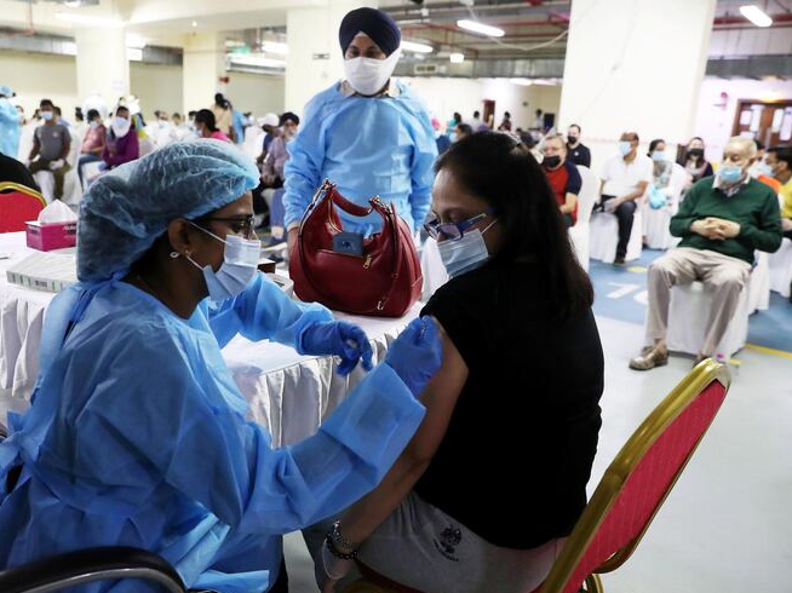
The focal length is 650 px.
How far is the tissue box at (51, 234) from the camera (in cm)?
228.1
